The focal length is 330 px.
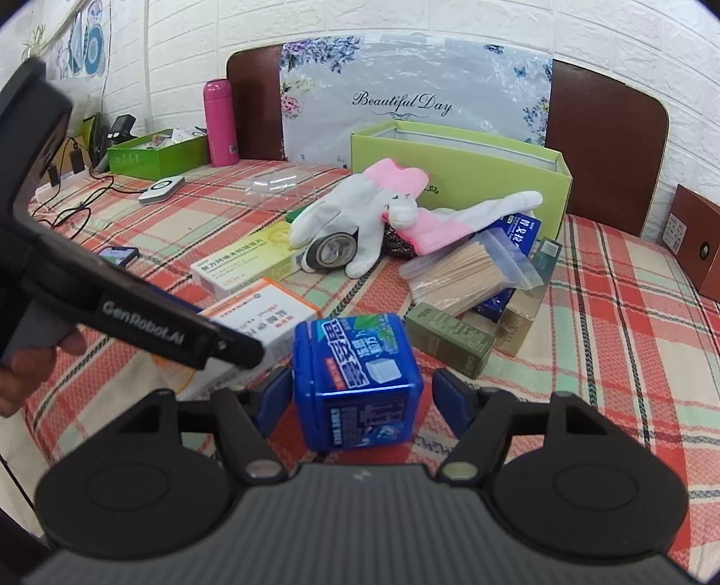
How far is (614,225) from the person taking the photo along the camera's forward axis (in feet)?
1.40

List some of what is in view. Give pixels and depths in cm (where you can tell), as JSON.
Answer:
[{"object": "blue box", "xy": [518, 230], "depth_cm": 27.5}, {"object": "brown box", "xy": [698, 243]}, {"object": "blue gum container", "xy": [355, 383], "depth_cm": 12.5}, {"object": "green tray", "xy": [153, 152], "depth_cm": 53.6}]

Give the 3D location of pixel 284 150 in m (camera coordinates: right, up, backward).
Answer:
(-0.156, 0.287, -0.630)

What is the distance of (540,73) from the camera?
14.43 inches

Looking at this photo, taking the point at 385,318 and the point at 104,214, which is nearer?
the point at 385,318

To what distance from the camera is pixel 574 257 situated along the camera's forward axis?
0.34 m

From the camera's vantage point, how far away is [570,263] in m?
0.33

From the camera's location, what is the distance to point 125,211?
0.44 meters

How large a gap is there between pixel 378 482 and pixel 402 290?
9.22 inches

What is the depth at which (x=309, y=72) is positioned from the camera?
0.51 m

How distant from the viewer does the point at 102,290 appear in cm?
8.6

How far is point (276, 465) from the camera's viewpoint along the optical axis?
0.191 feet

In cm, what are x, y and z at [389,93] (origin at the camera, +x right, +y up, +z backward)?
(4.8, 32.8, -48.5)

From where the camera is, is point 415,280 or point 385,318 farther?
point 415,280

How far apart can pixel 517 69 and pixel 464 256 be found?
359 mm

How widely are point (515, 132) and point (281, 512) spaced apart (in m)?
0.54

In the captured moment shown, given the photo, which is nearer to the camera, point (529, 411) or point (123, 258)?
point (529, 411)

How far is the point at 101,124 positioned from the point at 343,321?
54.85 inches
